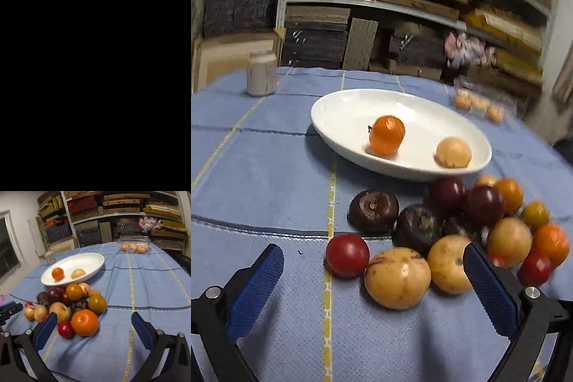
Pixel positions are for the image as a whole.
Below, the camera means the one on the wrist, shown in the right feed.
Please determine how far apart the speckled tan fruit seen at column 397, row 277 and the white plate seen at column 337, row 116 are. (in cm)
27.1 centimeters
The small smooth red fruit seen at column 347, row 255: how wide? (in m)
0.031 meters
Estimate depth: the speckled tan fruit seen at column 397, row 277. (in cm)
13.1 centimeters
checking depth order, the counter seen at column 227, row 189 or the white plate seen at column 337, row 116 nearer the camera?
the counter
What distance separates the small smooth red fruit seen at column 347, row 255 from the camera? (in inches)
5.8 inches
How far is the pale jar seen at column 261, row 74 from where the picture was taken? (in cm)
36.2 centimeters
